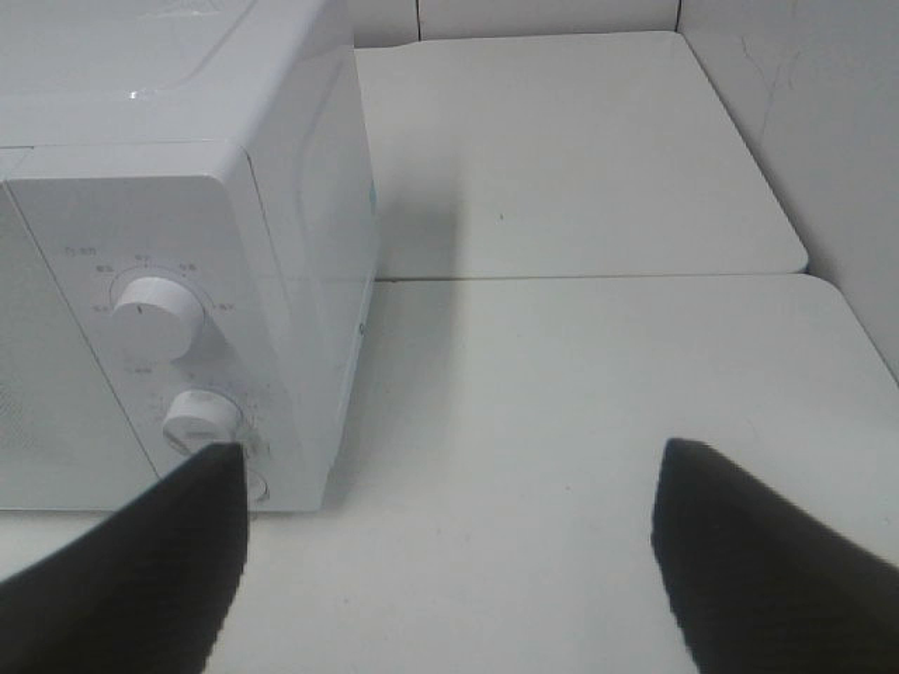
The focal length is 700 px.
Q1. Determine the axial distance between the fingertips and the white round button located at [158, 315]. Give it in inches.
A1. 7.4 inches.

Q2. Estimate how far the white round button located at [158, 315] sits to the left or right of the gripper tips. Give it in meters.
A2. 0.123 meters left.

